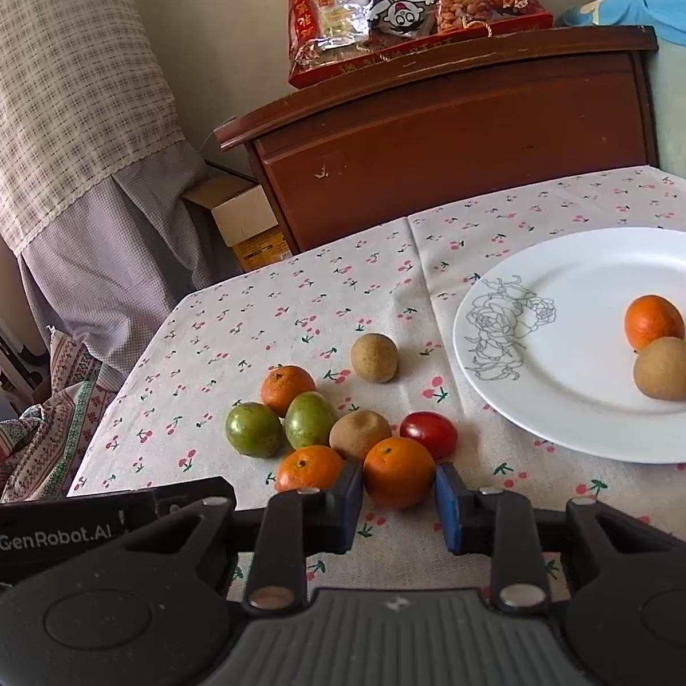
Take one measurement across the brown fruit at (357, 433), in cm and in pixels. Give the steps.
Physical size: about 2.5 cm
Edge pixels: (337, 451), (380, 414)
Apparent size = sqrt((380 - 337)^2 + (451 - 414)^2) = 57 px
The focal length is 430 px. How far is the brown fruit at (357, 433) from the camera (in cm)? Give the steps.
Distance = focal length * physical size / apparent size = 430 * 2.5 / 57 = 18.9 cm
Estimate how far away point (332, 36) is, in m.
0.481
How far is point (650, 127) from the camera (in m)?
0.366
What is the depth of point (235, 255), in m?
0.667
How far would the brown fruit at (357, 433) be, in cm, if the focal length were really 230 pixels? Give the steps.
Distance = focal length * physical size / apparent size = 230 * 2.5 / 57 = 10.1 cm
